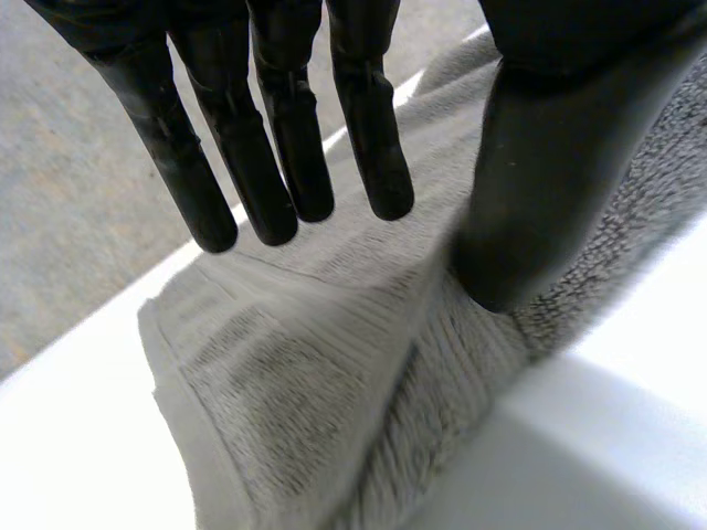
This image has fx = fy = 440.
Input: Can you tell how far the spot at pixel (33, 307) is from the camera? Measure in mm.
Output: Around 548 millimeters.
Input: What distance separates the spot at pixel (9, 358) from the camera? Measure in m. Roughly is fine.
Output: I'd estimate 0.55 meters.
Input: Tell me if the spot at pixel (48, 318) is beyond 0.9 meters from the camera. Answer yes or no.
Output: no
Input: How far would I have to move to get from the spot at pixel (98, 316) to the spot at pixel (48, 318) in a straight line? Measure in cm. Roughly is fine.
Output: I get 7 centimeters.
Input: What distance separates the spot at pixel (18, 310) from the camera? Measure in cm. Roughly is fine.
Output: About 54 centimeters from the camera.
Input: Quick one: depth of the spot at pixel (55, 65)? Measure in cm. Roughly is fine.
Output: It's 52 centimeters away.
